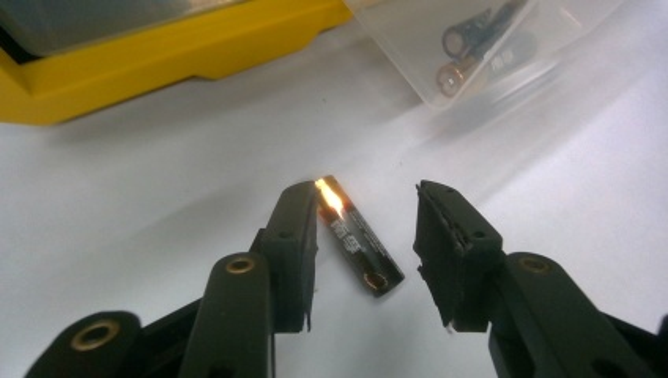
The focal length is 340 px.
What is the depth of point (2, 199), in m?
0.125
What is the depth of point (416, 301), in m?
0.135
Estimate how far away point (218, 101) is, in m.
0.155
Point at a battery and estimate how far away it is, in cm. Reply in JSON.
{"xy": [378, 273], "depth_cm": 12.6}
